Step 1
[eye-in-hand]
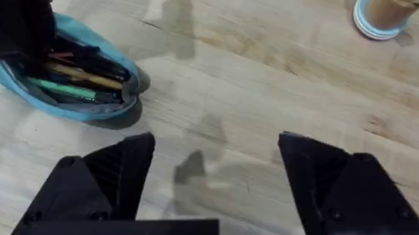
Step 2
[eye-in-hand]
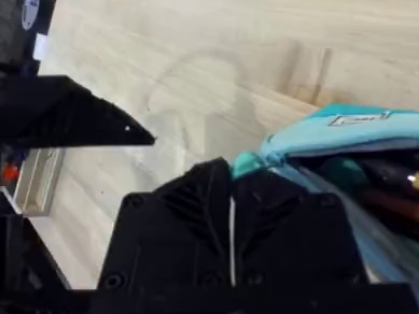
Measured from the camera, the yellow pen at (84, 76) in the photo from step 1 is 37.5 centimetres away.
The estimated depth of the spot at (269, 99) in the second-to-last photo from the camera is 40.3 centimetres.
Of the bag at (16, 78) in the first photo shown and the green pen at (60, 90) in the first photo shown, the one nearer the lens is the bag.
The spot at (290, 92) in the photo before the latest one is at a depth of 40.4 centimetres.
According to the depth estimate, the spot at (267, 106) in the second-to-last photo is 40.1 centimetres from the camera.
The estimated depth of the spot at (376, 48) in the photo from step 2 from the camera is 27.4 centimetres.
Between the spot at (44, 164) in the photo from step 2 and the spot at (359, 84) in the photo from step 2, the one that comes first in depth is the spot at (359, 84) in the photo from step 2.
